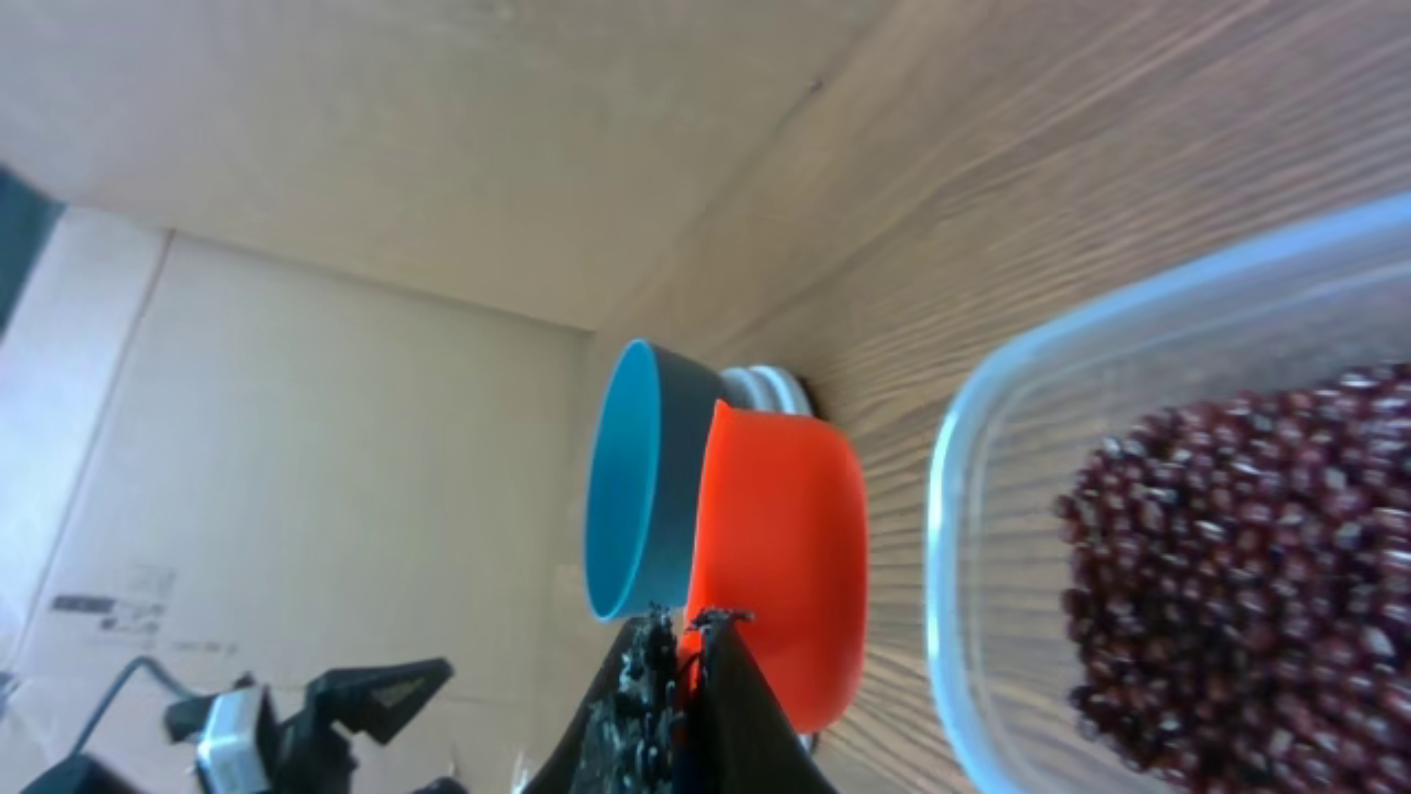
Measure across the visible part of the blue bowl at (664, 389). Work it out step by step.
Physical size ~ 14.2 cm
Edges: (623, 615), (670, 353)
Size in the image = sqrt((670 - 623)**2 + (615 - 353)**2) = 266 px
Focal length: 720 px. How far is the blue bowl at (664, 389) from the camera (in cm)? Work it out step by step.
Depth = focal length * physical size / size in the image = 720 * 14.2 / 266 = 38.4 cm
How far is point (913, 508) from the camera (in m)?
0.32
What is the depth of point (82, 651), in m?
1.00
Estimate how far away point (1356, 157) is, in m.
0.18
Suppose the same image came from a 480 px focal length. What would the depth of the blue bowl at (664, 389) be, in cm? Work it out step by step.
Depth = focal length * physical size / size in the image = 480 * 14.2 / 266 = 25.6 cm
